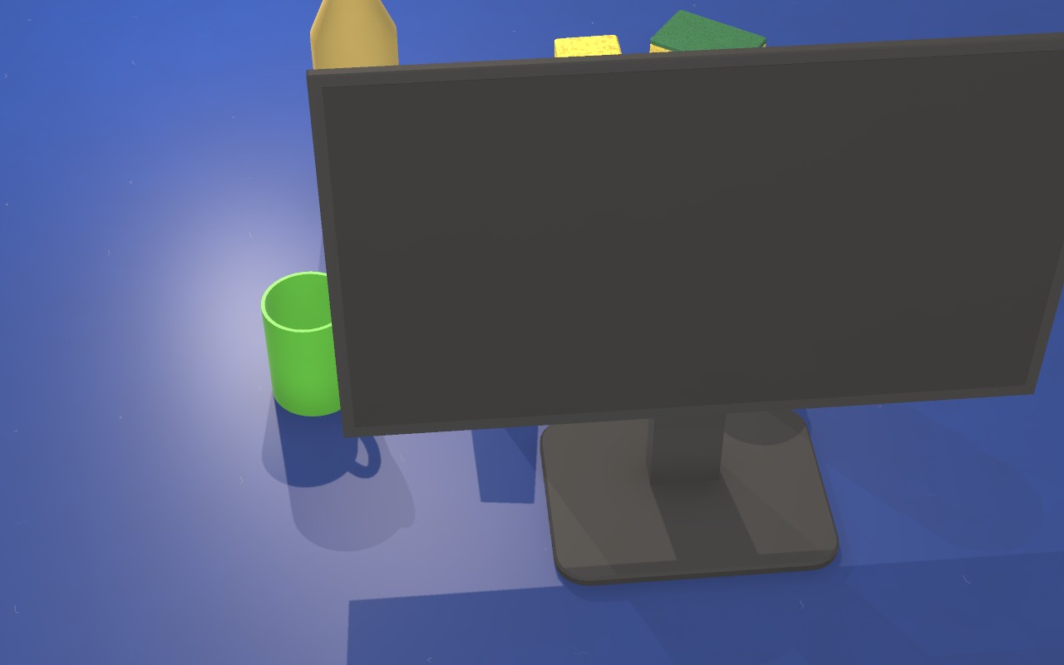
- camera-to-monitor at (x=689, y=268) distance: 1.24 meters
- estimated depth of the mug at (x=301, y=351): 1.43 meters
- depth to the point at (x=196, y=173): 1.72 meters
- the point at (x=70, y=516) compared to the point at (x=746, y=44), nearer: the point at (x=70, y=516)
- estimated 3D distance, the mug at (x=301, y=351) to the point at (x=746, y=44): 0.64 meters
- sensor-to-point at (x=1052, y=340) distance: 1.55 meters
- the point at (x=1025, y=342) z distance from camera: 1.32 meters
